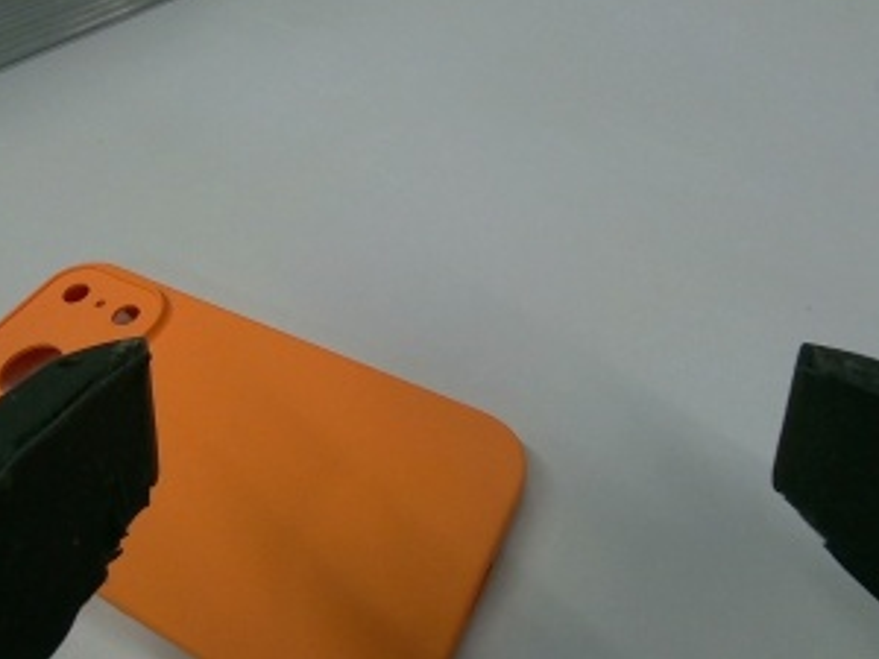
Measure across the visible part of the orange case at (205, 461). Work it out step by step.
Actual size: about 7.4 cm
Endpoints: (143, 618), (261, 325)
Size in the image = sqrt((261 - 143)^2 + (618 - 325)^2) = 316 px
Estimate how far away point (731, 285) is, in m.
0.18
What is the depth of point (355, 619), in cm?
12.0
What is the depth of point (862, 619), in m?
0.12
